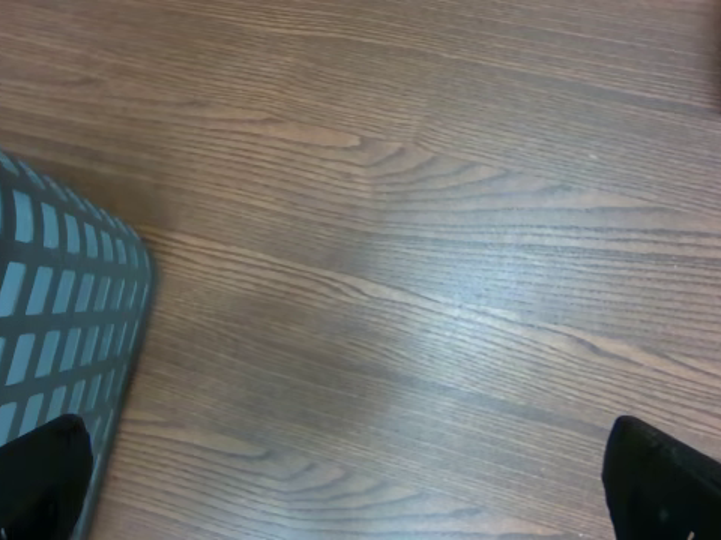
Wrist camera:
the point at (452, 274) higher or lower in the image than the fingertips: Higher.
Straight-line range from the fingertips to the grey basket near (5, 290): 7.8 inches.
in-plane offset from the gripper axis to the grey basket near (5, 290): Left 6.0 inches; down 1.3 inches.
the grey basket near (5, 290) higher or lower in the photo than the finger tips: Higher.
